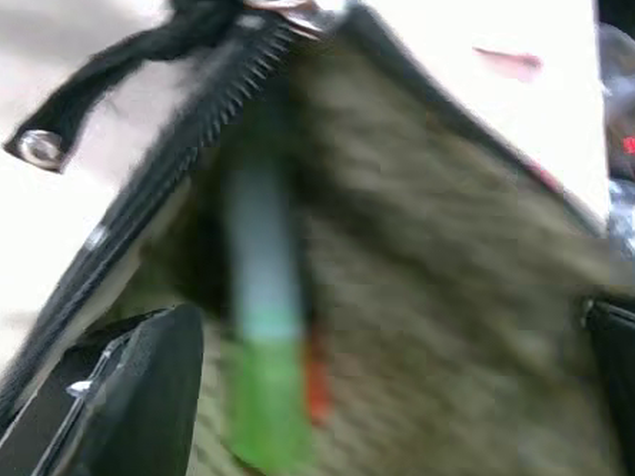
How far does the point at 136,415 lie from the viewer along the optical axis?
0.069 meters

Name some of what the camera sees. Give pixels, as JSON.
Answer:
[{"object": "highlighter", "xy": [263, 346]}]

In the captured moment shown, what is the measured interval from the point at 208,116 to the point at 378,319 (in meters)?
0.069

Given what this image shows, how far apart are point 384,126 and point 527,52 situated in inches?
13.12

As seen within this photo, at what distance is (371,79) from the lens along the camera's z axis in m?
0.095

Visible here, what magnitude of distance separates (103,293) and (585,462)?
80 millimetres

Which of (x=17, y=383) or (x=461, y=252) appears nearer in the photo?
(x=17, y=383)

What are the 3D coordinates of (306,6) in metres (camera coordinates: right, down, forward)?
(-0.001, -0.035, 0.086)

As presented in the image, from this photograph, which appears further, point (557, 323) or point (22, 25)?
point (22, 25)

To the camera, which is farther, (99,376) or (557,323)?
(557,323)

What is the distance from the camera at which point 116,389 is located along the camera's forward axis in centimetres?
6.7

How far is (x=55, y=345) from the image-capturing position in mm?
72

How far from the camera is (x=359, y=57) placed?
0.093m

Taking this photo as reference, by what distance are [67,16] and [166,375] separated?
0.155 metres

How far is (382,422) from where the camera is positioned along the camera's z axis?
0.467ft

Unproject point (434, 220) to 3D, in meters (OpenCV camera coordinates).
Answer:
(0.022, -0.003, 0.105)

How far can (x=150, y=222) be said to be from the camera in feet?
0.261

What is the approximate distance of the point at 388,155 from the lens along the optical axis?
4.05 inches
